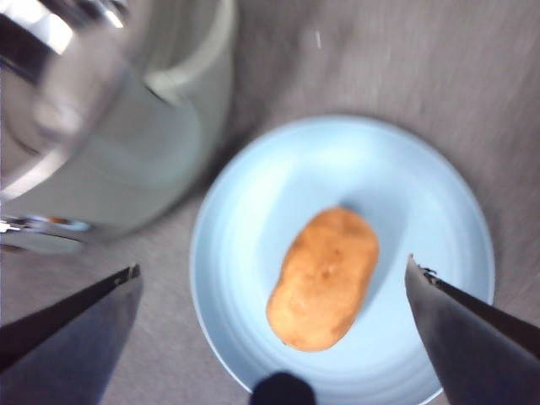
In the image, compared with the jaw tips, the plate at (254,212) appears higher.
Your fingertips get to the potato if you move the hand 2.9 cm right, 5.4 cm down and 8.0 cm forward.
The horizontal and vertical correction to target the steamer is 6.3 cm left and 3.2 cm up.
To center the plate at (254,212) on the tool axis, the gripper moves 1.7 cm left and 4.1 cm down.
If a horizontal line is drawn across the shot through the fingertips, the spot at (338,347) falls below it.
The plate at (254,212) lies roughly 15.9 cm from the fingertips.
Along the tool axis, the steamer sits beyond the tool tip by 11.1 cm.
